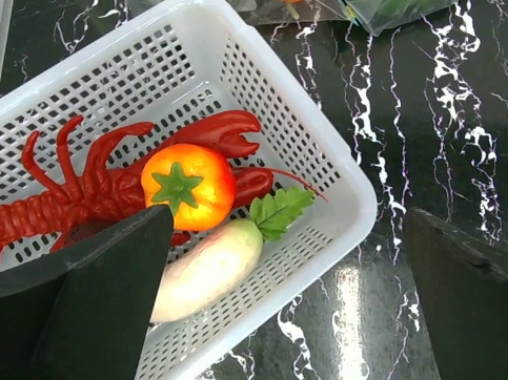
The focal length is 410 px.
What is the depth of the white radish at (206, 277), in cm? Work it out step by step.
True span: about 4.8 cm
Opposite edges: (187, 252), (221, 296)
Span in the image = sqrt((221 - 187)^2 + (296 - 252)^2) = 56 px
Depth = focal length * true span / span in the image = 410 * 4.8 / 56 = 35.1 cm
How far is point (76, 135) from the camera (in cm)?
39.1
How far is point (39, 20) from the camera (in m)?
0.45
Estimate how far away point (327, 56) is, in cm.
46.8
